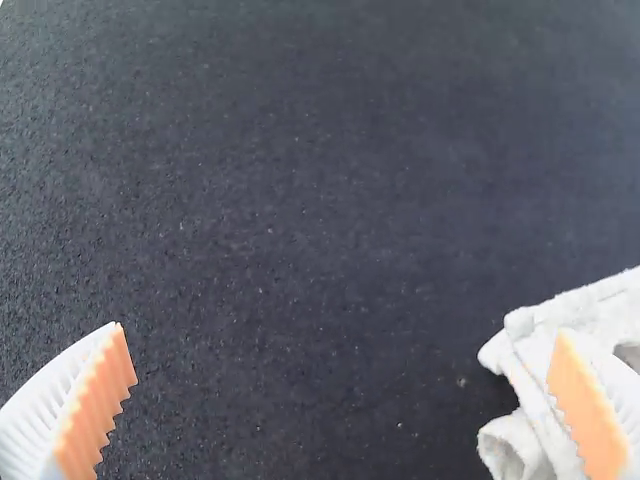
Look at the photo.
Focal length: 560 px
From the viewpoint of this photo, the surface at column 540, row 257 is 28.2 centimetres away.
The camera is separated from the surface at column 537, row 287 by 27.1 centimetres.
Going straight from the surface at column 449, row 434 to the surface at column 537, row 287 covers 9.5 centimetres.
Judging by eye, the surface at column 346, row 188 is 27.4 centimetres from the camera.
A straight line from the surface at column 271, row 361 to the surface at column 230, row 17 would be 23.1 centimetres long.
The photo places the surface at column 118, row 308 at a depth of 21.6 centimetres.
